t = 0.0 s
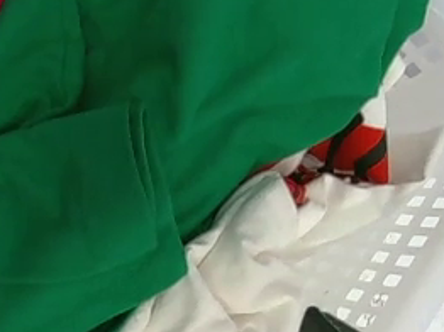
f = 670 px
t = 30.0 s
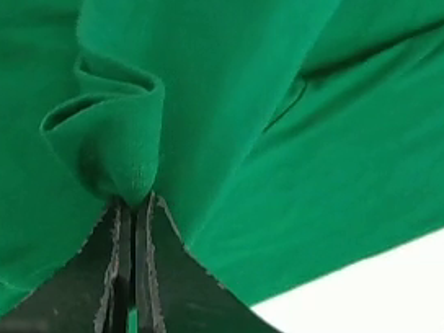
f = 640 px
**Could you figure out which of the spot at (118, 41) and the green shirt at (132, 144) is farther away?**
spot at (118, 41)

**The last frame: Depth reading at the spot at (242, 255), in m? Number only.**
0.351

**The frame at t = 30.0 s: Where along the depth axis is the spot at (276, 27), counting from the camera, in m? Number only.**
0.237

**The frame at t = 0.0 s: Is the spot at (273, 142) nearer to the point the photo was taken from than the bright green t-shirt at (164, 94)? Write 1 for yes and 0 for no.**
0

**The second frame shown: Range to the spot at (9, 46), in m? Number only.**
0.251

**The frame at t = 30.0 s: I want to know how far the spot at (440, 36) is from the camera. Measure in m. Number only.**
0.351

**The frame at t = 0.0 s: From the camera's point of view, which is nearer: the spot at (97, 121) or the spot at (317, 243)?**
spot at (97, 121)

